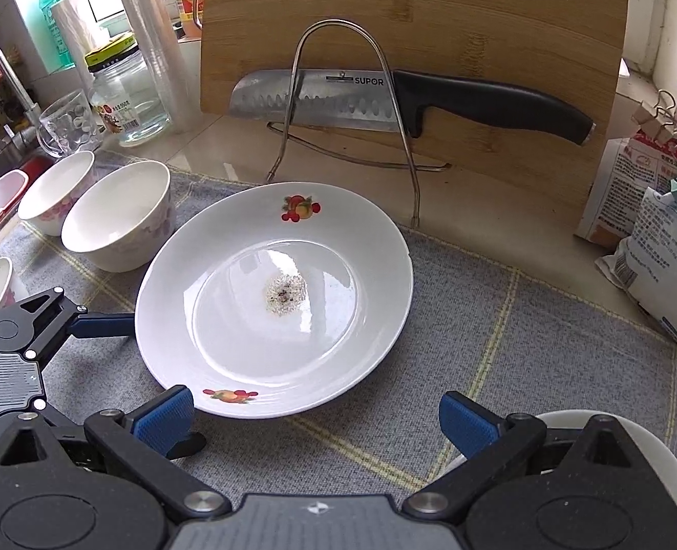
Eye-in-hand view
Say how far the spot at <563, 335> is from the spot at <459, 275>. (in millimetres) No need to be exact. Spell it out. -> Eighty-four millimetres
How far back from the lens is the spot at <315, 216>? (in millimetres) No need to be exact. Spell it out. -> Two hundred eighty-five millimetres
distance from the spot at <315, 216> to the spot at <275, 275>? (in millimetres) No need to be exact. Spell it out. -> Fifty-five millimetres
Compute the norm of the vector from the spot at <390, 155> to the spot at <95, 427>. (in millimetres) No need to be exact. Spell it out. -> Three hundred thirty-one millimetres
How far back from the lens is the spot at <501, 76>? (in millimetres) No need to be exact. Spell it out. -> Two hundred six millimetres
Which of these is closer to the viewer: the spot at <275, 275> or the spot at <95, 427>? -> The spot at <95, 427>
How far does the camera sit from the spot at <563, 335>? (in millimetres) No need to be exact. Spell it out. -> Two hundred eighteen millimetres
